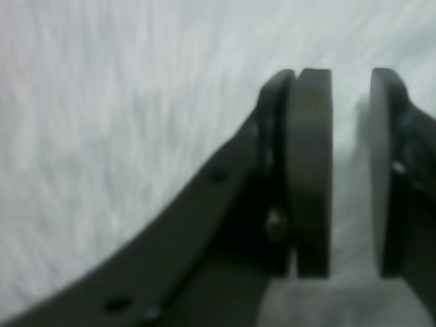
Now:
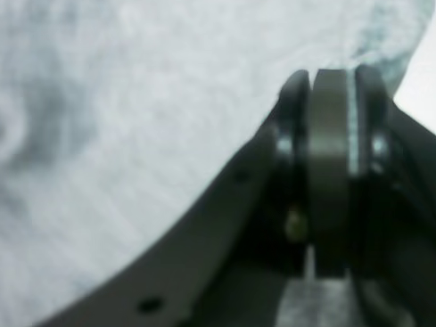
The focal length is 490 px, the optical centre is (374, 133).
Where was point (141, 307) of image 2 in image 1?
on the gripper
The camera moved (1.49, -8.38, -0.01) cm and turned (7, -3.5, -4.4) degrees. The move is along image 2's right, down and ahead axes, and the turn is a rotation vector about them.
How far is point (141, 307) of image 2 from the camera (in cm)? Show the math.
Same point in image 1: it moves with the camera, so can't triangulate
Depth ≈ 5.7 cm
